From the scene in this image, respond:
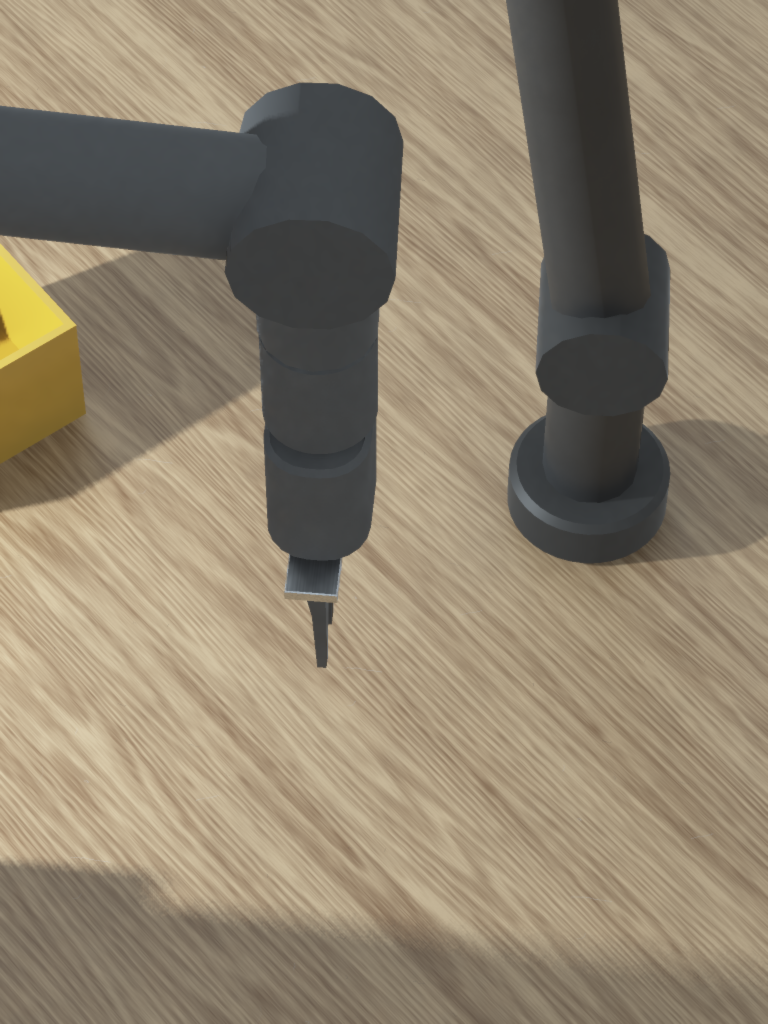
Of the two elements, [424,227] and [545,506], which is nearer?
[545,506]

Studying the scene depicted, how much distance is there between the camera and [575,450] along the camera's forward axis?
1.75 metres

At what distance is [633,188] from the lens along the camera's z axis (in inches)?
63.02

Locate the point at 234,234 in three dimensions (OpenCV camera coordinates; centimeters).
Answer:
(-5.5, -10.2, 119.1)

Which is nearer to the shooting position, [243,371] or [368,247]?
[368,247]

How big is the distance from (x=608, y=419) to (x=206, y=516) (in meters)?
0.24

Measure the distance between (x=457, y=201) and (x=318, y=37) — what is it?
0.16 metres

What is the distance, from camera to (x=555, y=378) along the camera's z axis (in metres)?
1.68

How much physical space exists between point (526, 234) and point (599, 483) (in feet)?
0.76

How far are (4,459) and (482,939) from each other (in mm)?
404

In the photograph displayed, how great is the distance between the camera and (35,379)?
1.81 metres

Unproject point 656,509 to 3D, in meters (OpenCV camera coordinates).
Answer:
(0.149, -0.001, 1.787)

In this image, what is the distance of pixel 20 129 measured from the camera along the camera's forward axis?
1.20 meters

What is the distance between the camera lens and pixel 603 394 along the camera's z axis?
5.538 ft

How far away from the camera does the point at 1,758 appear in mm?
1725

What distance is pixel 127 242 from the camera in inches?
47.51

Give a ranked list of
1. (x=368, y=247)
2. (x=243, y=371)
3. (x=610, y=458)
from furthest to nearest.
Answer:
(x=243, y=371)
(x=610, y=458)
(x=368, y=247)

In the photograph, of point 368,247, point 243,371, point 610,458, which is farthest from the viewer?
point 243,371

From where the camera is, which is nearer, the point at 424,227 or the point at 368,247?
the point at 368,247

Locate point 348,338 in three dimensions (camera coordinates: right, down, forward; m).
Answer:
(-0.014, -0.067, 1.251)

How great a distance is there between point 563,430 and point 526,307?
0.18 meters

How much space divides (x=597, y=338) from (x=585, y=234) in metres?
0.07

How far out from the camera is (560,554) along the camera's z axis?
1796 mm
